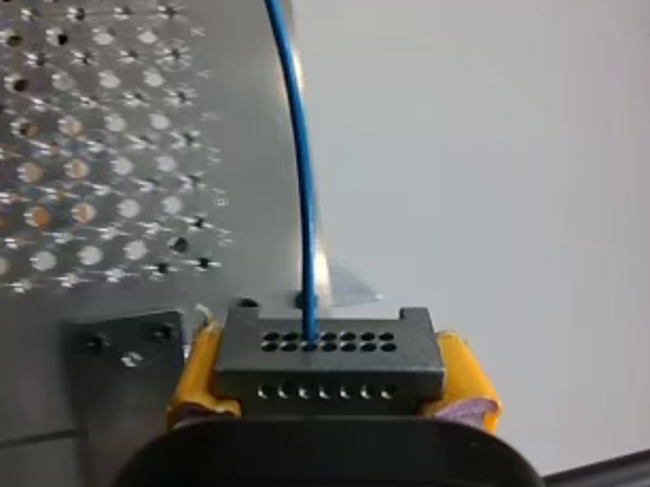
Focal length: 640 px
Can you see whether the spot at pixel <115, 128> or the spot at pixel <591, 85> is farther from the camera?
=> The spot at pixel <591, 85> is further.
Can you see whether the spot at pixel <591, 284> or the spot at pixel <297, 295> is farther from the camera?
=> The spot at pixel <591, 284> is further.
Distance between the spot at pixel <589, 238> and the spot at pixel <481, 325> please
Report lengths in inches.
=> Around 3.6 inches, point to point.
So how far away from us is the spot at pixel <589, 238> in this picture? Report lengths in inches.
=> 16.0 inches, roughly.
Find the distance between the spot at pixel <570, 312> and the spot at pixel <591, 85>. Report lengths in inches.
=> Best guess: 5.6 inches.
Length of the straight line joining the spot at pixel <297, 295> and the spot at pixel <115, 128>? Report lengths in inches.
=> Roughly 4.7 inches in a straight line.
